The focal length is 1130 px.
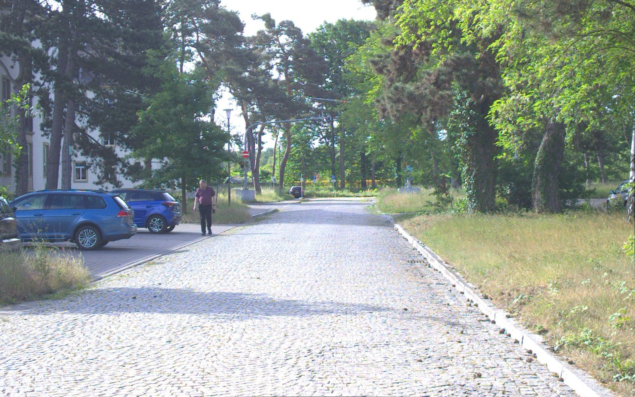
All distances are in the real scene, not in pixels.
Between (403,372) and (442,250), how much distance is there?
50.2ft

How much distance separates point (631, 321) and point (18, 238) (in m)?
11.9

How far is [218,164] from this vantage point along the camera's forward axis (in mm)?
48960

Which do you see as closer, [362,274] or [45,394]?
[45,394]

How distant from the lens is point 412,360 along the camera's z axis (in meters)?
9.90

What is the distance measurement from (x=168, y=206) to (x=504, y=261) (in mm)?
20728

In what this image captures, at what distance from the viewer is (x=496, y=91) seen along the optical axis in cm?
3193

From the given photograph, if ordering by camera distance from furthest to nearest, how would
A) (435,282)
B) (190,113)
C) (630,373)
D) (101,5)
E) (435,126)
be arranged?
1. (101,5)
2. (190,113)
3. (435,126)
4. (435,282)
5. (630,373)

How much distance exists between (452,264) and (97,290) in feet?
22.4

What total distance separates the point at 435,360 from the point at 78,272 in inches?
397

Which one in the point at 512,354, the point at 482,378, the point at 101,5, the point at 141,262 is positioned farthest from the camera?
the point at 101,5

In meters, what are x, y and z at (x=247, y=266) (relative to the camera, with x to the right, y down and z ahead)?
(-1.30, 1.36, 21.59)

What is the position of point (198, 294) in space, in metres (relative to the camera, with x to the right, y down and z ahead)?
(-1.65, 1.41, 16.06)

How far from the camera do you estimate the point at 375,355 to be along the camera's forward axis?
10.2 meters

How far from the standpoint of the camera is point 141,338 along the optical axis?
1129cm

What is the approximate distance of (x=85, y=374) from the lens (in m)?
9.05

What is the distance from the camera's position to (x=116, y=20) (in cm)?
5647

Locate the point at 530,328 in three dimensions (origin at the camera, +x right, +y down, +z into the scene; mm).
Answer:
(2176, 1344, 11438)

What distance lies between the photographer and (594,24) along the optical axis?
55.2 ft

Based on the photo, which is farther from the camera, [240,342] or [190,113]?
[190,113]

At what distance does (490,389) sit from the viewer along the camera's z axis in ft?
27.6

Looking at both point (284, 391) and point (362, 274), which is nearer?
point (284, 391)

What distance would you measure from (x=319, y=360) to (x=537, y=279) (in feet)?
17.4
